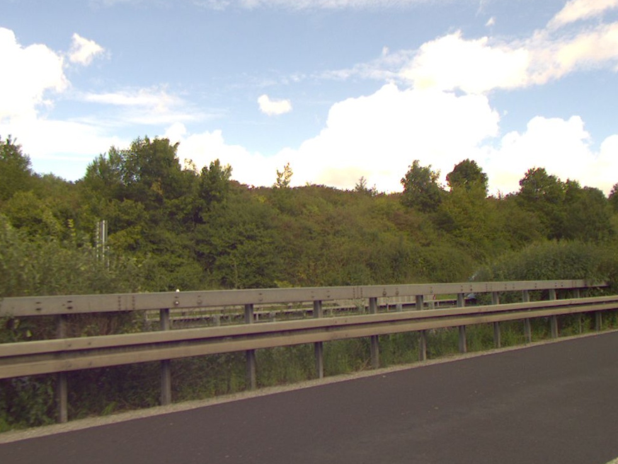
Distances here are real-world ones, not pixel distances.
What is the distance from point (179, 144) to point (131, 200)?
9378 mm

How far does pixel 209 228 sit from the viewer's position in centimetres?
4695

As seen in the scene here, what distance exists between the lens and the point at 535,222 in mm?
68893

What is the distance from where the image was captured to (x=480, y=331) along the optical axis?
13.1 m

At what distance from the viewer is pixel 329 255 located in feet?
172

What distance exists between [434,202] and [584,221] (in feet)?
62.6

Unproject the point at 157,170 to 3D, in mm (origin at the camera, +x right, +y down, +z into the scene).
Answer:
(-11250, -4402, 45513)

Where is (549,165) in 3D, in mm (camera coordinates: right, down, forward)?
(28818, -7663, 80674)

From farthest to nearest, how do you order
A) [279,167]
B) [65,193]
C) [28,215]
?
[279,167]
[65,193]
[28,215]

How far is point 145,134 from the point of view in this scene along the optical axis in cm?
4697

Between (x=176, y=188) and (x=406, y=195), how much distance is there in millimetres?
30169

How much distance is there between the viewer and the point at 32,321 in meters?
5.96

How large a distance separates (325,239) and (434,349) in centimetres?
4237

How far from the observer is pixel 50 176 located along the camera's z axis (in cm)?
5700

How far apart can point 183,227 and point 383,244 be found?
1789 centimetres

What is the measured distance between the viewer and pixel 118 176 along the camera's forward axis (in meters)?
44.9

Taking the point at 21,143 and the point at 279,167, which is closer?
the point at 21,143

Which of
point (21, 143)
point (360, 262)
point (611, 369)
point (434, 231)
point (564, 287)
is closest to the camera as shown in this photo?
point (611, 369)

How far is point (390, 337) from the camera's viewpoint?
34.6 ft

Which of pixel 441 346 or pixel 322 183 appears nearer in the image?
pixel 441 346

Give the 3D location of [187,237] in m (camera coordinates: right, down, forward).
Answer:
(-9.09, 0.41, 45.90)

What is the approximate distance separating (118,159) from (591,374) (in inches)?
1638

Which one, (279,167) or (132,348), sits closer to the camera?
(132,348)
